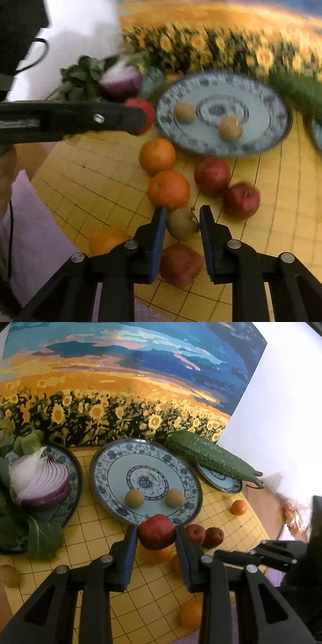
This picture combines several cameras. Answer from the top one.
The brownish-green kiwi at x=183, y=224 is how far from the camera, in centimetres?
11.2
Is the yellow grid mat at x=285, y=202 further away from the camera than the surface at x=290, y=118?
No
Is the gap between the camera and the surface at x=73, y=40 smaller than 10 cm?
No
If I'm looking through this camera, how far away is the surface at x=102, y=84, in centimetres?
22.1
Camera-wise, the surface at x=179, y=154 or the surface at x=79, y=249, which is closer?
surface at x=79, y=249
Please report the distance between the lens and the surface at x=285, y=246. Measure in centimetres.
10.6
